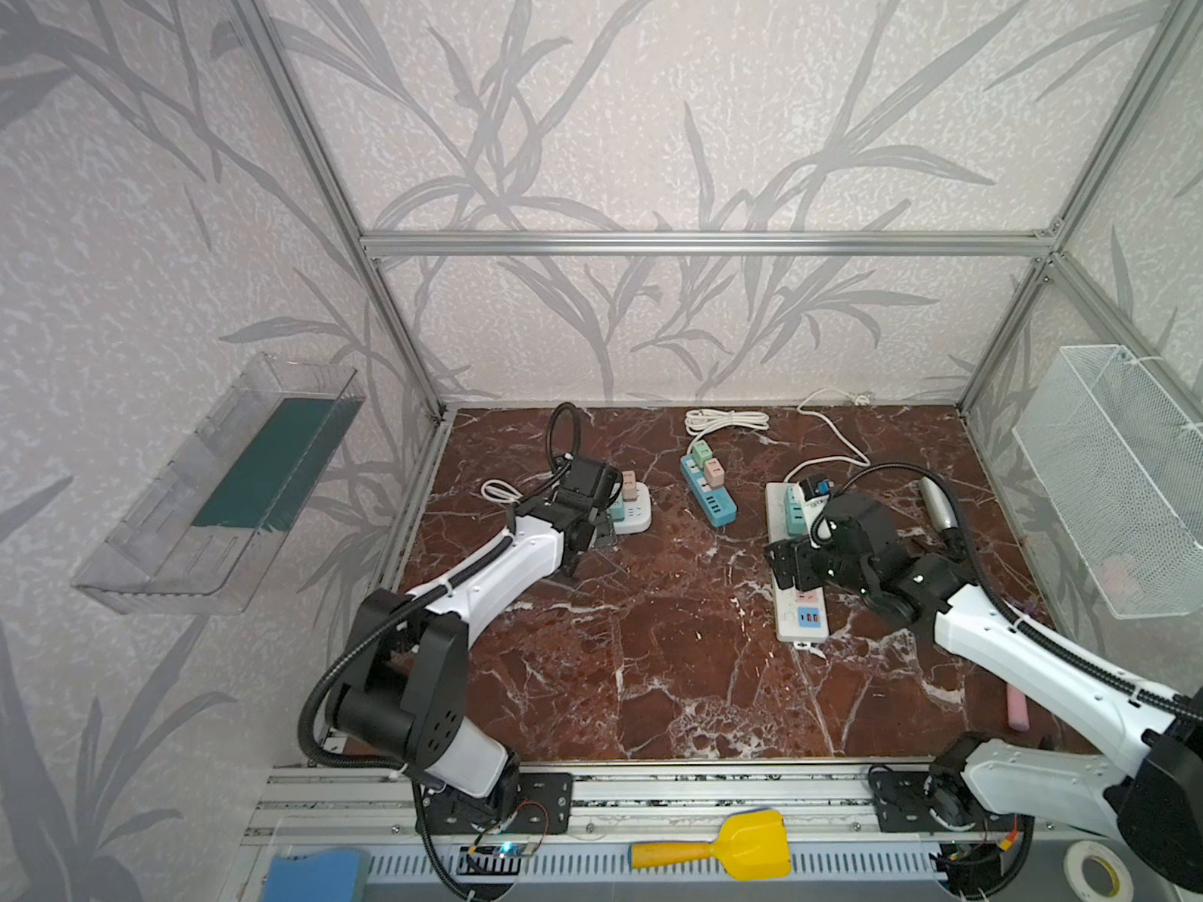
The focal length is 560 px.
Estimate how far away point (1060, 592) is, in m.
1.005
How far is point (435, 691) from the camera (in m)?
0.442
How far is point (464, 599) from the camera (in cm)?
49.2
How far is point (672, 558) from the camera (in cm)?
100.9
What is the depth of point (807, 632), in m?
0.894
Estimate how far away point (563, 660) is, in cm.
88.8
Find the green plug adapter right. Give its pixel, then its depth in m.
(702, 453), 1.070 m
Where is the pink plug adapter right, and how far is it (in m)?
(714, 472), 1.038 m
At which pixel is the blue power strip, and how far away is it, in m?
(715, 504), 1.048 m
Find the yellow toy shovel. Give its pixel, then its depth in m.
(751, 844), 0.716 m
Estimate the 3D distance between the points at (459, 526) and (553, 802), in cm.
51.4
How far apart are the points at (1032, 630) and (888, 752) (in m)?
0.405
